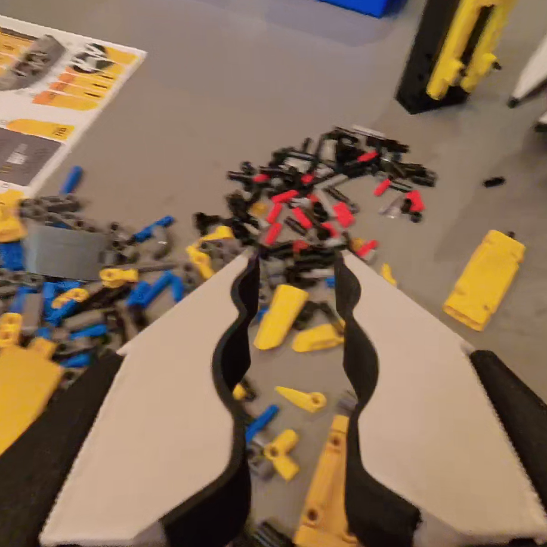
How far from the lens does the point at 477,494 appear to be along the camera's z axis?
6.5cm

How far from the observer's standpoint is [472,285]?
0.263 meters

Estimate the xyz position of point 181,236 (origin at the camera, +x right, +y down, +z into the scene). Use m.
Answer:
(-0.051, -0.019, 0.277)

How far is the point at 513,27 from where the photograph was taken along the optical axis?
1.570 feet

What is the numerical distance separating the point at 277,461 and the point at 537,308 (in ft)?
0.578

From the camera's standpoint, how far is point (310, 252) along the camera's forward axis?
10.71 inches

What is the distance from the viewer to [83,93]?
0.349 m

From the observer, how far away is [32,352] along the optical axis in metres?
0.209

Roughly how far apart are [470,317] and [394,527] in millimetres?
204

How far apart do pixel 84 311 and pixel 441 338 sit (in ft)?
0.611

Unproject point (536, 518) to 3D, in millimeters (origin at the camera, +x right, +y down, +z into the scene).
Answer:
(36, 34, 61)

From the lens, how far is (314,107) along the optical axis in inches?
14.38

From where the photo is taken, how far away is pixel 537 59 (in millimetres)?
255

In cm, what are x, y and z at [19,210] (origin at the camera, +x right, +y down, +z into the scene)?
(-13.5, -3.2, 27.0)

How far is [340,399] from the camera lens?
21.7 centimetres
